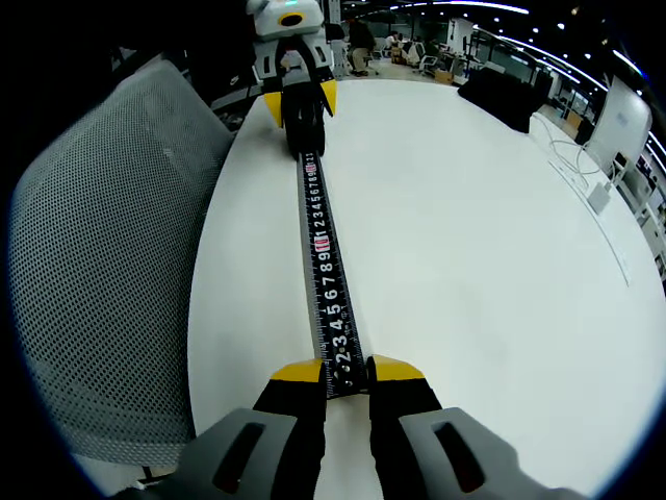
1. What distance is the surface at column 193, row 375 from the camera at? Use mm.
119 millimetres
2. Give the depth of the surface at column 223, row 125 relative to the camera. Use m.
0.291 metres
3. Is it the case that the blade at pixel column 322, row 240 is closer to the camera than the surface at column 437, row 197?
yes
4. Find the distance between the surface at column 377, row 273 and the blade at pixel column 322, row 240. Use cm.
4.8 centimetres
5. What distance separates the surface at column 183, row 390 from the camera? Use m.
0.119 metres
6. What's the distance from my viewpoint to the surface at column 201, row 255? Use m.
0.175 metres
